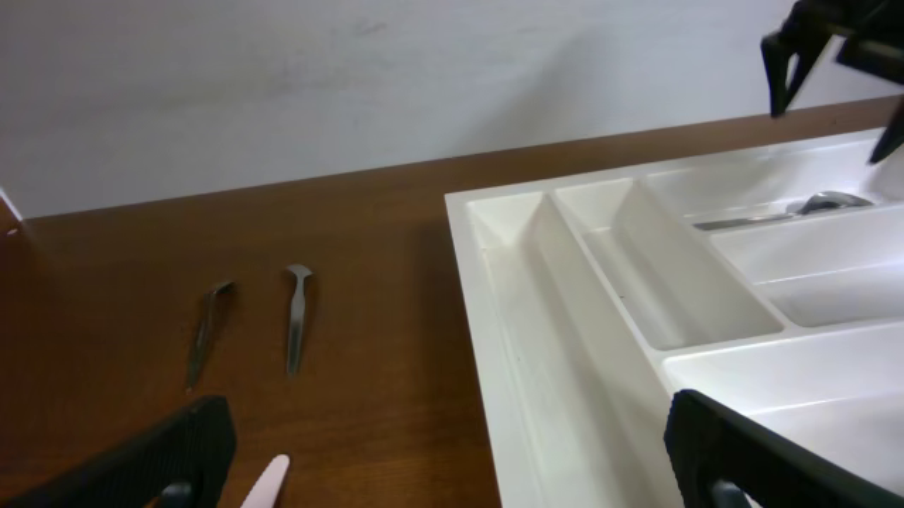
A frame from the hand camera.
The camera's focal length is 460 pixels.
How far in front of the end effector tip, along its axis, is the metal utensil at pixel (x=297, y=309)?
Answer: Roughly 0.251 m ahead of the tips.
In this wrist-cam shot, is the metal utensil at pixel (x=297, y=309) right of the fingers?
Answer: no
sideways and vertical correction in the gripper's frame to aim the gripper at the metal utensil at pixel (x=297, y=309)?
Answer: Move the gripper 0.130 m to the left and 0.136 m down.
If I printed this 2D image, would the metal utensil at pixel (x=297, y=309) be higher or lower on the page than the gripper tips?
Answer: In the 2D image, the metal utensil at pixel (x=297, y=309) appears higher than the gripper tips.
